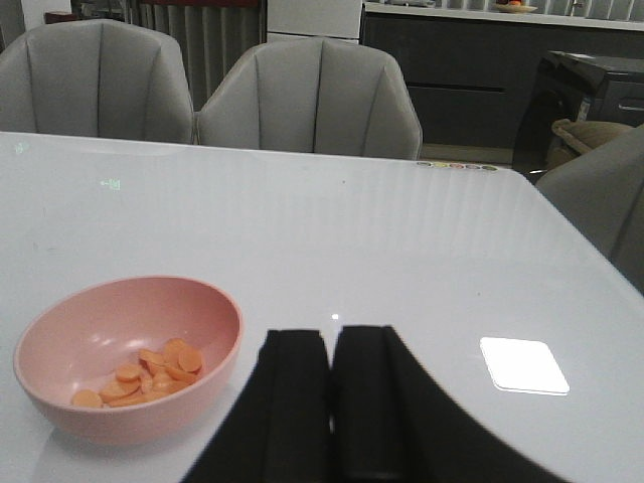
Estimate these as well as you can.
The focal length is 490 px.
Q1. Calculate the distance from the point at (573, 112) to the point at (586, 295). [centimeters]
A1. 142.0 cm

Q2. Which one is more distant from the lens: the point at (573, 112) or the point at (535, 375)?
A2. The point at (573, 112)

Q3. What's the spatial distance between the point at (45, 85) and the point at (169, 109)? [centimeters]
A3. 30.0 cm

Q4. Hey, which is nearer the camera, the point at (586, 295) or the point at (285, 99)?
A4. The point at (586, 295)

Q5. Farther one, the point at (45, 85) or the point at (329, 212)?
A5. The point at (45, 85)

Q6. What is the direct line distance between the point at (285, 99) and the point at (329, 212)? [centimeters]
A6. 55.5 cm

